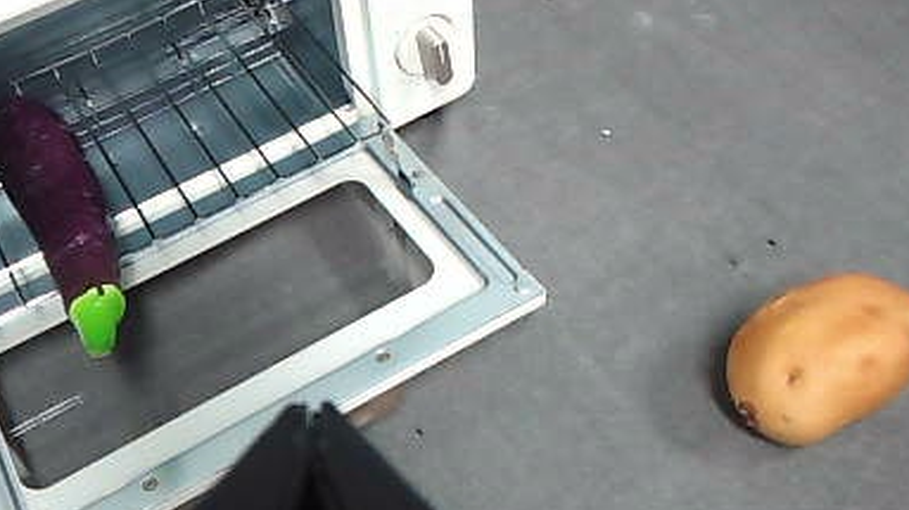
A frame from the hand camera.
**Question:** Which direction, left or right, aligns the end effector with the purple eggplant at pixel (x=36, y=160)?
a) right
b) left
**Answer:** b)

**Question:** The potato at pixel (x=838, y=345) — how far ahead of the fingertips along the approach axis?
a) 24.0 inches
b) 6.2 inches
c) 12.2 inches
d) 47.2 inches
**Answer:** c)

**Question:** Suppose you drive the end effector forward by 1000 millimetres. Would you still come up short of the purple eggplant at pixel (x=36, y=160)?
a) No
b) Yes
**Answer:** a)

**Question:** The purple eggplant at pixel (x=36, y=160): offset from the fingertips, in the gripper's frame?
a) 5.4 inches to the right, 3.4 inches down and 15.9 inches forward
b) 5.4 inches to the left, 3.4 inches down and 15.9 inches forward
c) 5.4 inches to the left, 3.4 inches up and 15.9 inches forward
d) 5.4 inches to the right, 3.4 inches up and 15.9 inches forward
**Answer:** b)

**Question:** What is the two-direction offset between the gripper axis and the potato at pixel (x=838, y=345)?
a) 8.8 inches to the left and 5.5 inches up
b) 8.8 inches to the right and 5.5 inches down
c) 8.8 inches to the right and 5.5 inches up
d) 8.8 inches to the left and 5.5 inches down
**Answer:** b)

